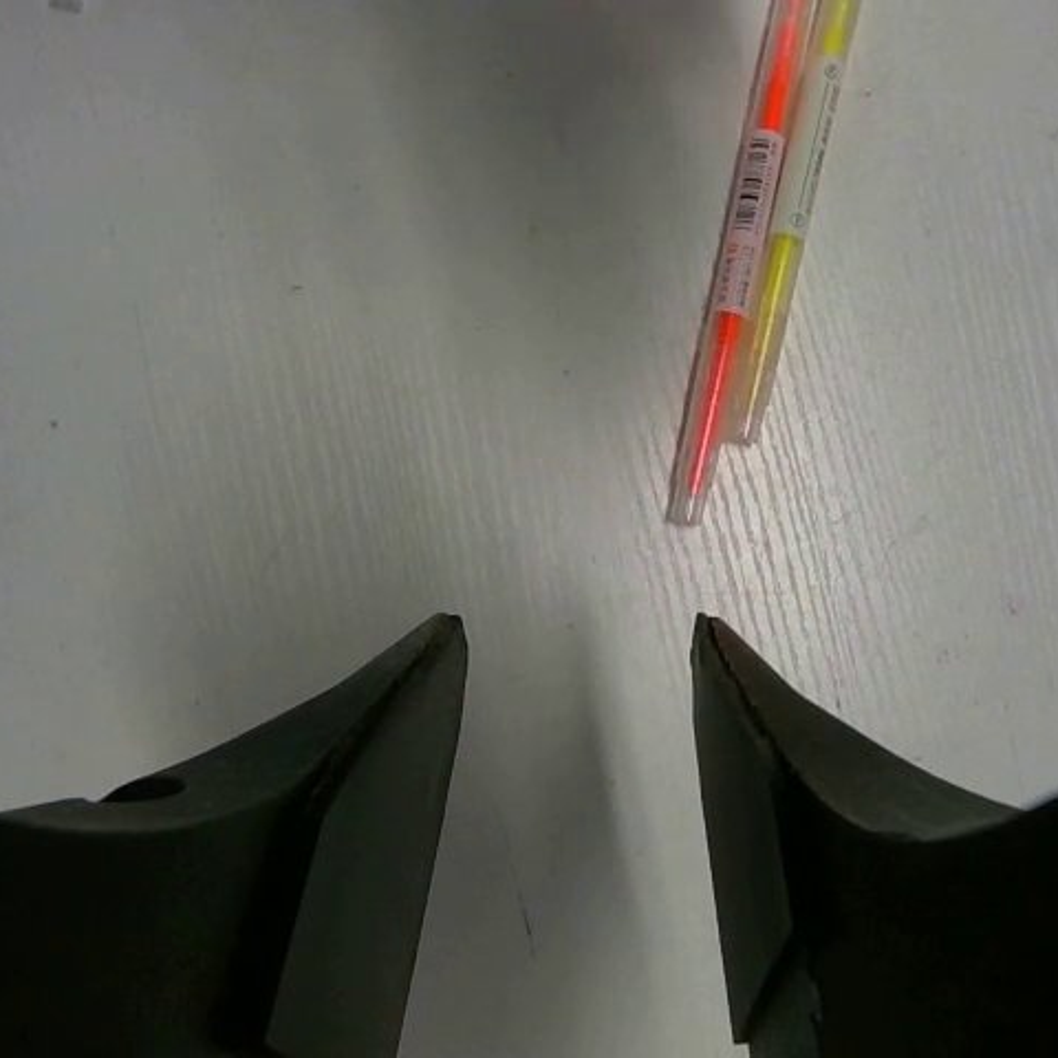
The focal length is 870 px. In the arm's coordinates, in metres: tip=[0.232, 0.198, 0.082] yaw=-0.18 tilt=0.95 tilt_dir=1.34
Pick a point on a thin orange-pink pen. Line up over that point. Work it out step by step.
Thin orange-pink pen: at (693, 494)
Spot straight below the gripper: (570, 625)
Offset right in the image: about 0.031 m
Offset up in the image: about 0.033 m
Image right, in the arm's axes = (cos(yaw), sin(yaw)) = (cos(-0.18), sin(-0.18)) = (0.984, -0.179)
Image up, in the arm's axes = (-sin(yaw), cos(yaw)) = (0.179, 0.984)
Move = offset right * image right + offset up * image up = 0.031 * (0.984, -0.179) + 0.033 * (0.179, 0.984) = (0.036, 0.027) m
New position = tip + move = (0.232, 0.198) + (0.036, 0.027) = (0.268, 0.225) m
Distance to move = sqrt(0.036^2 + 0.027^2) = 0.045 m
Lined up before the move (within 0.02 m)? 0.045 >= 0.02, so no
